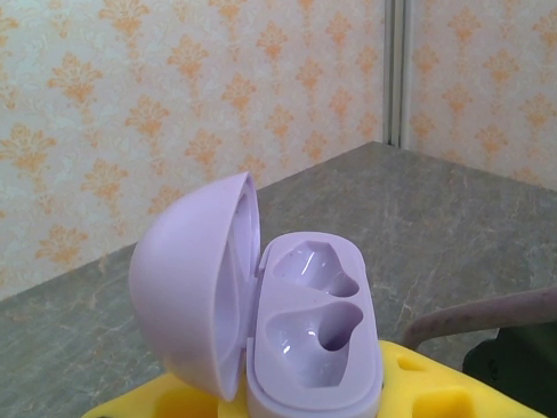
- Does the lilac charging case at pixel [314, 369] appear deeper in the image than the spot at pixel [25, 337]? (yes/no)
- no
- What's the depth to the spot at pixel [40, 228], in cm? Reply in plain English.
- Somewhere near 53.9 cm.
- With the lid at pixel [192, 295] as zero, what's the depth of the spot at pixel [387, 63], in cm? Reply in plain English.
- Estimated 77.3 cm.
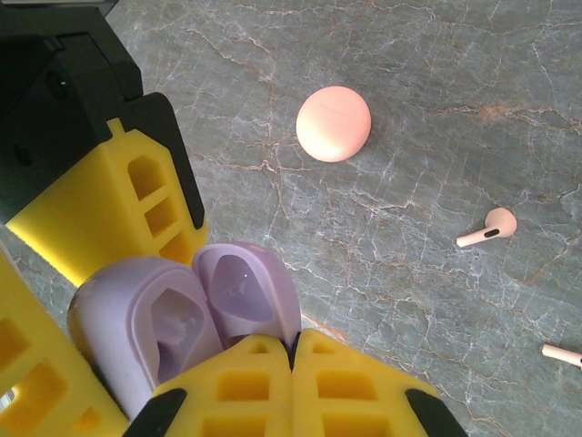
- Does the grey marbled table at pixel [409, 73] appear deeper in the image than the spot at pixel [54, 282]? (yes/no)
- no
- What's the depth to the open lid at pixel [238, 289], in cm? Reply in plain English.
- Somewhere near 8.3 cm.
